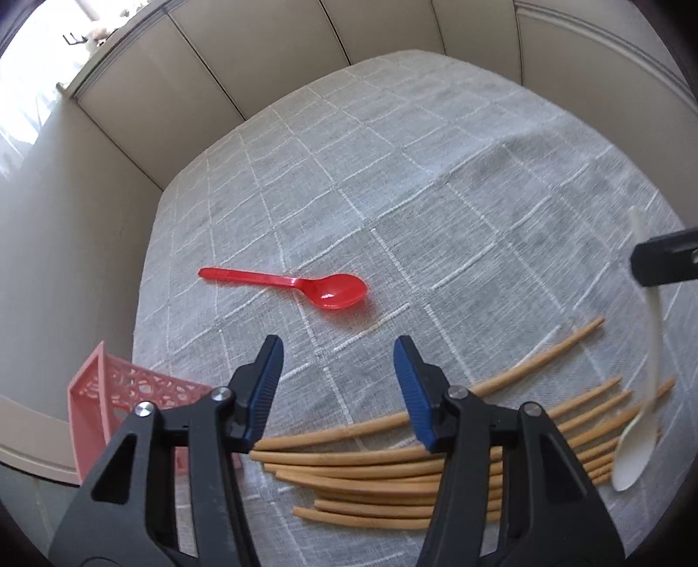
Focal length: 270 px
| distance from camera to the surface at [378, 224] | 19.5 centimeters |
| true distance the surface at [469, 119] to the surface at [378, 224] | 16.7 centimeters |
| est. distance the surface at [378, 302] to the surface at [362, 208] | 8.3 centimeters |
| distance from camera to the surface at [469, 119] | 21.9 centimeters |
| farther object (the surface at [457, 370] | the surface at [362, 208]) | The surface at [362, 208] |
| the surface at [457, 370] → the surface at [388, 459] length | 6.1 centimeters |
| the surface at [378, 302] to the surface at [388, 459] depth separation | 5.2 centimeters |
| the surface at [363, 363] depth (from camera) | 15.2 centimeters |
